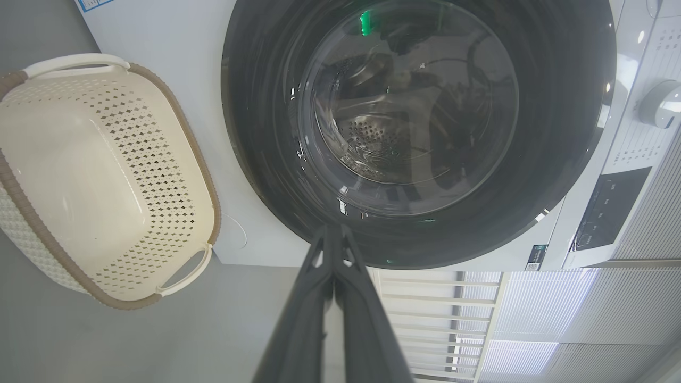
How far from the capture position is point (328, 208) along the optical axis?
1.382ft

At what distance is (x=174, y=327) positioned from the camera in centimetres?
49.6

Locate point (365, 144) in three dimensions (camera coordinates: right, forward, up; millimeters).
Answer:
(38, 406, 63)

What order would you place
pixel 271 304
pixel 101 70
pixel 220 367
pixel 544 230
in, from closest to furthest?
pixel 101 70 < pixel 544 230 < pixel 220 367 < pixel 271 304

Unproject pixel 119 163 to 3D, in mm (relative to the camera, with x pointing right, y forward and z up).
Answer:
(-366, 420, 35)

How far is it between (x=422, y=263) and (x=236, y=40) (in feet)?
1.356

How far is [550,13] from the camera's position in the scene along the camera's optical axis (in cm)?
24.8

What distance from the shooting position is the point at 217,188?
47.2 cm

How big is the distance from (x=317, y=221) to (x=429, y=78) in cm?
26.1

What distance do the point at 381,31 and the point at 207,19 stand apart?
0.223 metres

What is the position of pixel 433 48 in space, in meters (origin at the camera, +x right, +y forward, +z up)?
(0.116, 0.323, 0.171)

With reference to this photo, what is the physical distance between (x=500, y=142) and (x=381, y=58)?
0.628 ft

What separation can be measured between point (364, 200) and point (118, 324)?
0.443 metres

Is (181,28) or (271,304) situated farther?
(271,304)

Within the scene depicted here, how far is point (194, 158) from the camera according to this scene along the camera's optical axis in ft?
1.377

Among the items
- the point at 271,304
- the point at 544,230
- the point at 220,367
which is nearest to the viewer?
the point at 544,230

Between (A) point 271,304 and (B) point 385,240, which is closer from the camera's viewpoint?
(B) point 385,240

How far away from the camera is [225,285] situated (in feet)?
2.120

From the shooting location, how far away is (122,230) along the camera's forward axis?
1.389 feet

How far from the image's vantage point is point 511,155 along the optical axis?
1.106ft

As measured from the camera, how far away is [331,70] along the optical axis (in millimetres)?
353

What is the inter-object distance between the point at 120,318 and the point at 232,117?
1.220 ft
